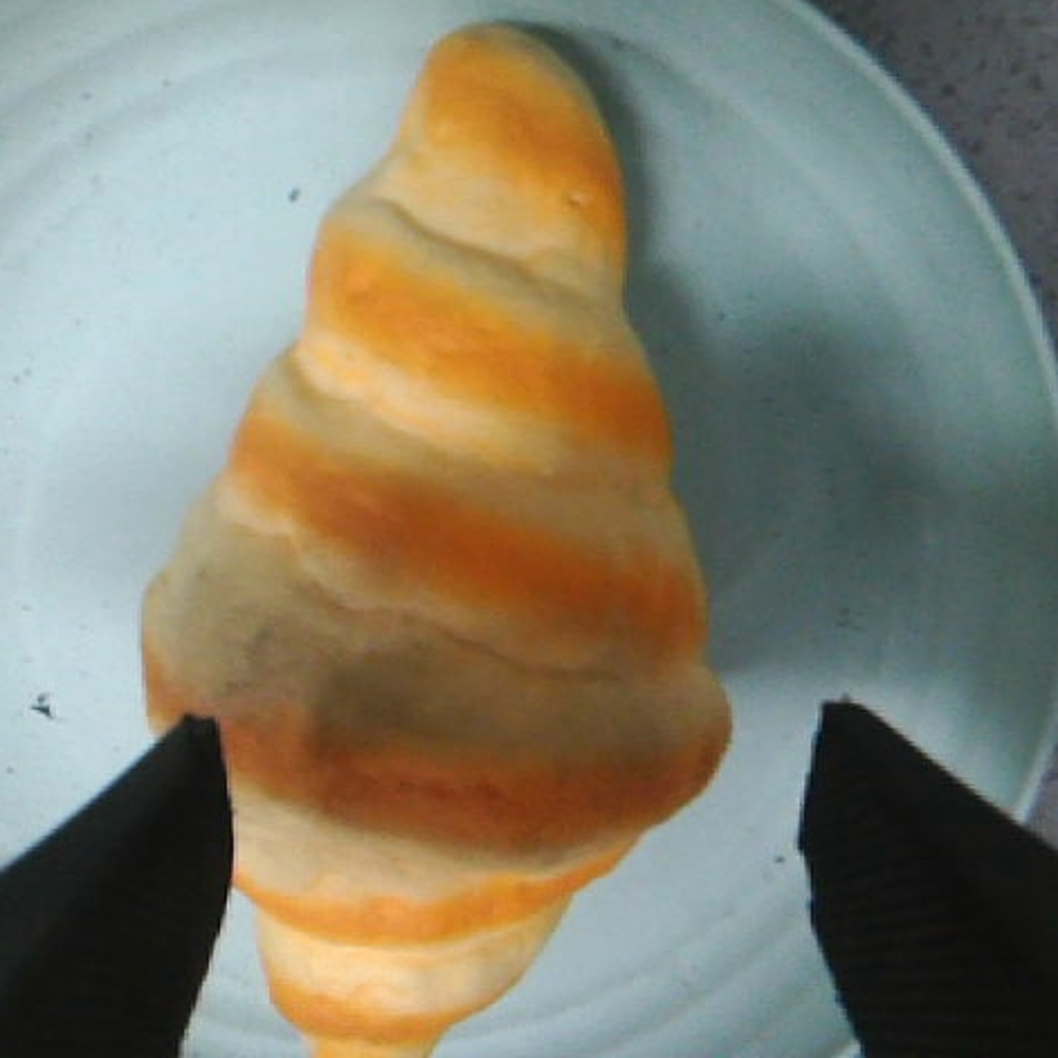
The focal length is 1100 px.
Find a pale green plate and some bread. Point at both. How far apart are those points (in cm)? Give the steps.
Pale green plate: pixel (73, 180), depth ≈ 15.4 cm
Bread: pixel (427, 598), depth ≈ 13.0 cm
Offset in the image plane ≈ 7.6 cm
Depth offset = 15.4 - 13.0 = 2.4 cm
Total distance = sqrt(offset in the image plane^2 + depth offset^2) = sqrt(7.6^2 + 2.4^2) = 8.0 cm
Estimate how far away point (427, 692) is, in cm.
13.0
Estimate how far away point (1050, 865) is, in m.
0.08
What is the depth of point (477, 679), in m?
0.13
